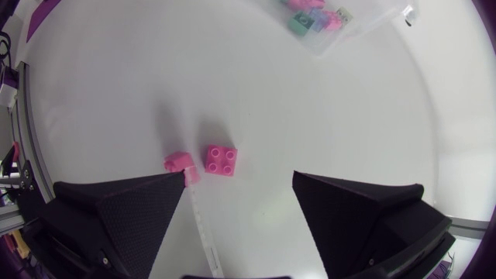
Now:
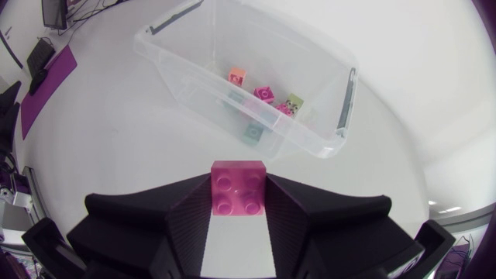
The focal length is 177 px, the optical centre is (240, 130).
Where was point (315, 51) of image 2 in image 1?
out of view
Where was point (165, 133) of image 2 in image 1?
[198, 5]
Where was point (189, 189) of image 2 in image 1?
on the gripper
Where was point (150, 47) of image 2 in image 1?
out of view
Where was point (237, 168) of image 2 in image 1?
moved
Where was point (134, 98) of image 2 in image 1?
out of view
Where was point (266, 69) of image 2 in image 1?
out of view
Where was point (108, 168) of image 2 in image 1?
[116, 37]
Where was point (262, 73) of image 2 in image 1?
out of view
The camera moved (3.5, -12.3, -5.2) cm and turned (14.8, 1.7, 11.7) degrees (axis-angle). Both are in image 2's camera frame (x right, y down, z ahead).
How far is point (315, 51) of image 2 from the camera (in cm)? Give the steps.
Same point in image 1: out of view, so can't triangulate
Depth ~ 25.0 cm
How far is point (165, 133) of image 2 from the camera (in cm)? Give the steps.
Same point in image 1: (198, 5)
Lens distortion: too large to triangulate
Depth ~ 31.3 cm
